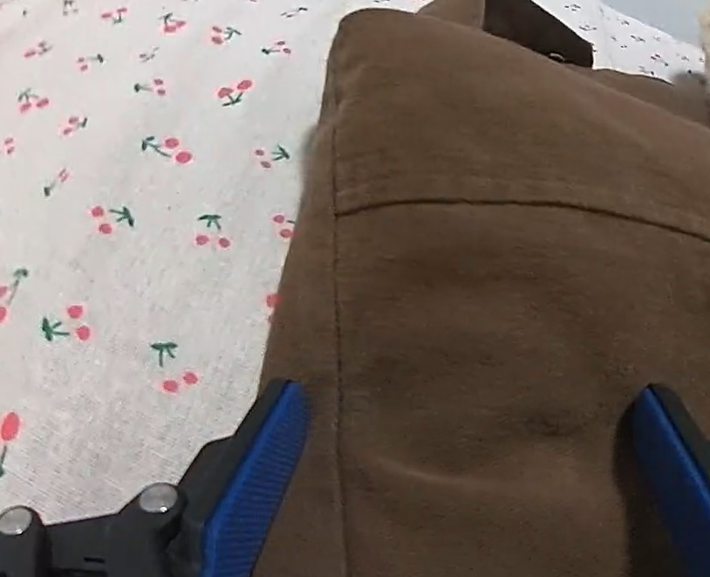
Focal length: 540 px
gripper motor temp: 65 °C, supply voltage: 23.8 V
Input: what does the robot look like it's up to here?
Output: It looks like the gripper is about to grasp or handle the brown fabric item, maybe to fold or move it.
Input: Estimate the distance from the camera to the cherry-print sheet seen at x=10, y=189. No need to be exact.
Output: 7 in
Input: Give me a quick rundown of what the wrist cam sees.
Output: A brown fabric item with visible seams, likely a garment, fills the middle and right of the view. It's lying on white fabric with a pink and green cherry print. Two blue-padded gripper jaws come in from the bottom corners, open.
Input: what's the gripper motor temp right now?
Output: The gripper motor is at 65 °C.
Input: Distance, the large brown coat seen at x=561, y=296 to the cherry-print sheet seen at x=10, y=189? No need to be exact.
Output: 8 in
Input: Camera-to-large brown coat seen at x=561, y=296 range? No need to be exact.
Output: 4 in
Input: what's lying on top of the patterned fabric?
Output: a brown cloth item
